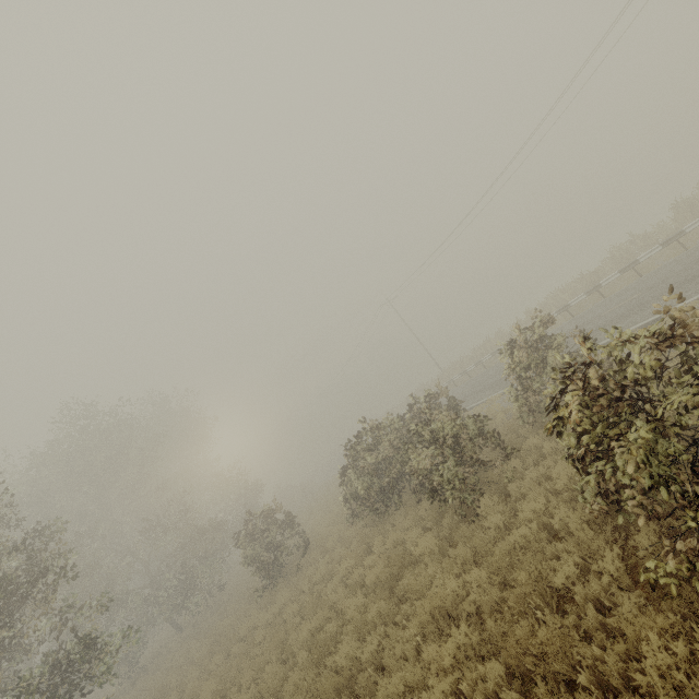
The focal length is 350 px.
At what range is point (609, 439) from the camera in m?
4.41

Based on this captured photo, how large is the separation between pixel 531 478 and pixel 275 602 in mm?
12352

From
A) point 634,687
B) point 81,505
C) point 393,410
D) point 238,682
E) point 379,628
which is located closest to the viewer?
point 634,687

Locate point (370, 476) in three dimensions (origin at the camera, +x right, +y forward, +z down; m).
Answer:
(0.82, 13.41, 4.88)

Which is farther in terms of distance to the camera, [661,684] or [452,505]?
[452,505]

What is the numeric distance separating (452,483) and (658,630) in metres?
5.52

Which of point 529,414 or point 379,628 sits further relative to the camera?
point 529,414

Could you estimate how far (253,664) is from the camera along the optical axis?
1066 centimetres

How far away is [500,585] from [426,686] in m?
1.98

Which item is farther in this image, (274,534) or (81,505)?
(81,505)

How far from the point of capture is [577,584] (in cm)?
521

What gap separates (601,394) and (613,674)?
3098 mm

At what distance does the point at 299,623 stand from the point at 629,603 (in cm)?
1061

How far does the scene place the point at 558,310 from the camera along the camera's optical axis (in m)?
21.4

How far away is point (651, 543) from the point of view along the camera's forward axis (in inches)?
187

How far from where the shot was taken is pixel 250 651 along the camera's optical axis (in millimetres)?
12125

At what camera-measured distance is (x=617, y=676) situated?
12.5 ft

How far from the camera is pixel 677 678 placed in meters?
3.24

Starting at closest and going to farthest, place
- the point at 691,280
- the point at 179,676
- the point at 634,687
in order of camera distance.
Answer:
the point at 634,687 → the point at 691,280 → the point at 179,676

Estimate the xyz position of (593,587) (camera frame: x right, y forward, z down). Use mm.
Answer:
(3394, 4859, 3303)

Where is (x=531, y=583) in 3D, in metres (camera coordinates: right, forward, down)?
(2.80, 5.39, 3.61)

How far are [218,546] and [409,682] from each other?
27.2 metres

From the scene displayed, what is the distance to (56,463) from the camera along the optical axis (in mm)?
21703
